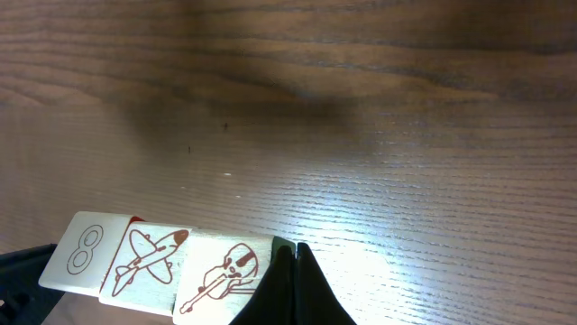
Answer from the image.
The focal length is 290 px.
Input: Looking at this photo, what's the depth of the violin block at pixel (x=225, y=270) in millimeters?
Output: about 106 millimetres
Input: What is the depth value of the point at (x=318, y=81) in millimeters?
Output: about 183 millimetres
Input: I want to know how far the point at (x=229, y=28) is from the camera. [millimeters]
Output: about 203 millimetres
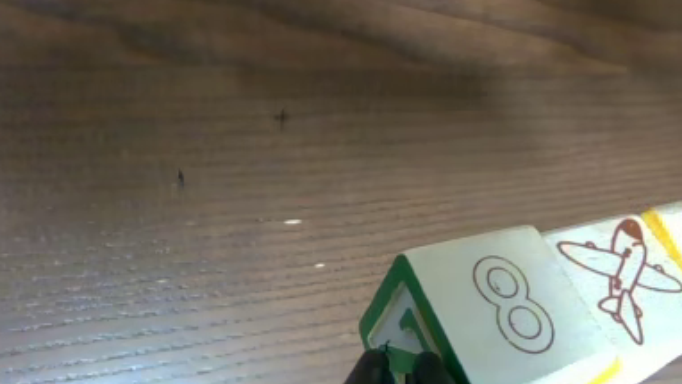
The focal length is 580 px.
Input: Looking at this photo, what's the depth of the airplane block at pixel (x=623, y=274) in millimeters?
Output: about 114 millimetres
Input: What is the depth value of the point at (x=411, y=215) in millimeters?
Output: about 215 millimetres
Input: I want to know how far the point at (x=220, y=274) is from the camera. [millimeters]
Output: about 192 millimetres
